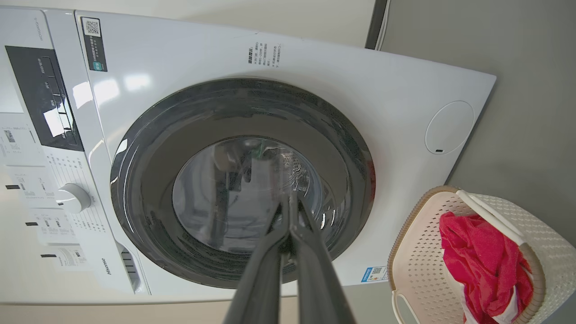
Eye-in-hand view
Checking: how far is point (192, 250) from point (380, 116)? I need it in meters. 0.490m
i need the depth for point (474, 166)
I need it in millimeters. 452mm
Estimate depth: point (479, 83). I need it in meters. 0.411m
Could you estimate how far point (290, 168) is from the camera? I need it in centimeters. 44.0cm
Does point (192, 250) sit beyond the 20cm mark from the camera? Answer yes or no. yes
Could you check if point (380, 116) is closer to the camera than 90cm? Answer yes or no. yes
